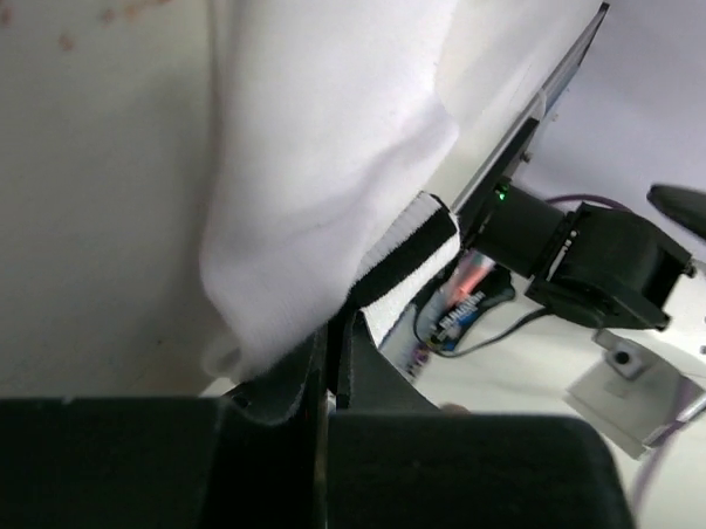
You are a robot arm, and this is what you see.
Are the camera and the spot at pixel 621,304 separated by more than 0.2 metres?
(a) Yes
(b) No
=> (a)
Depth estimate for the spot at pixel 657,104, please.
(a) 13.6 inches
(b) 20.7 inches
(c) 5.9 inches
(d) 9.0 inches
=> (b)
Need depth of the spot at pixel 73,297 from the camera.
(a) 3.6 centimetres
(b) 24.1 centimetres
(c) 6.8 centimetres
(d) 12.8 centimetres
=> (c)
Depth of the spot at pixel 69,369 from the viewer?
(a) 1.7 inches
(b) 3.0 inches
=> (b)
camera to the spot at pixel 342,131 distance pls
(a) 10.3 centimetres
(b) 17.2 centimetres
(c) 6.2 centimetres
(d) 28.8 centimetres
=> (a)
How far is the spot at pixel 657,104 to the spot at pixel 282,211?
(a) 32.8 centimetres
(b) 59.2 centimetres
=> (b)
